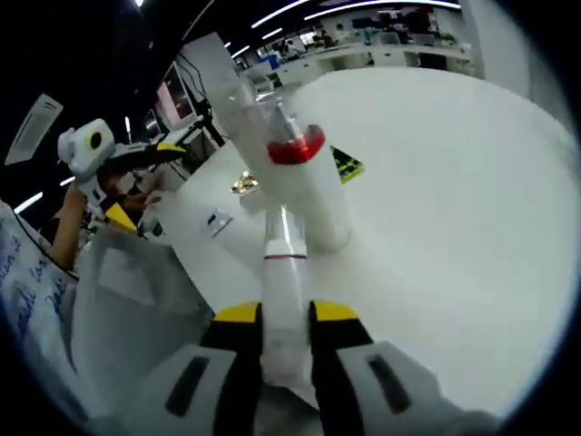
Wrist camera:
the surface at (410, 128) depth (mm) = 281
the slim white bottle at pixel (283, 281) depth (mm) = 103
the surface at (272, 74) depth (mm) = 2585
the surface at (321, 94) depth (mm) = 583
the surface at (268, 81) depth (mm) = 2677
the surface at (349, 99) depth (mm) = 464
